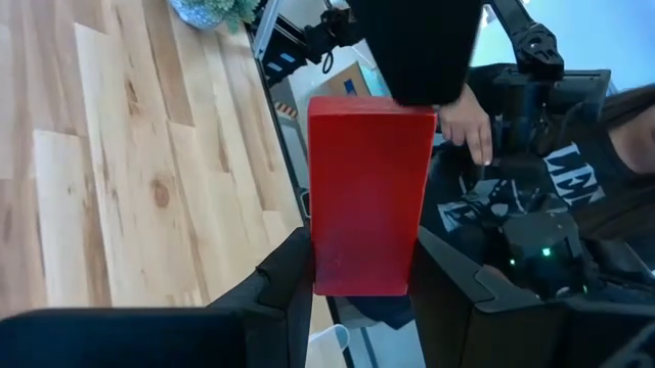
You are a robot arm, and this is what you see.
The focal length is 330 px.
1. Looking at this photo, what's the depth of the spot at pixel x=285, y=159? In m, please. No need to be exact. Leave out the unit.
0.61
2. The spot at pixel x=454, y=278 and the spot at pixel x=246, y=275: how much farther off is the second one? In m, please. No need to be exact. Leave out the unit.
0.35
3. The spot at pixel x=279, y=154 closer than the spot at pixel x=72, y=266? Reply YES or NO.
NO
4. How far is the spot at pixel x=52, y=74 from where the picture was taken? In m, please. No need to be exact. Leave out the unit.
0.32
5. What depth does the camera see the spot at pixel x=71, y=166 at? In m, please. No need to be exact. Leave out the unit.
0.30
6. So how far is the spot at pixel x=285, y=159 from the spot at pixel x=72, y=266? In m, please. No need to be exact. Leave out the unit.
0.38
